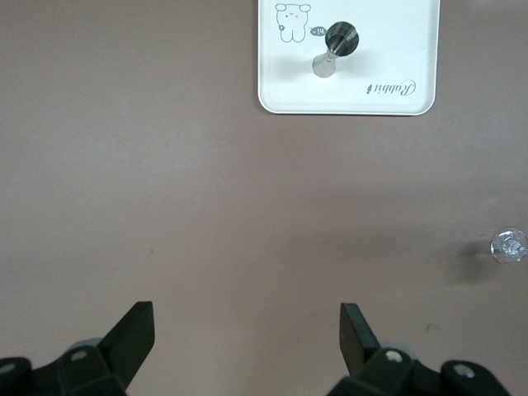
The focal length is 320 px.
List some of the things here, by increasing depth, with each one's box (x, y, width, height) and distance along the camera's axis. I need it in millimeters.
- silver metal jigger: [313, 21, 46, 57]; 432 mm
- white tray: [257, 0, 184, 116]; 554 mm
- clear glass: [491, 228, 37, 35]; 593 mm

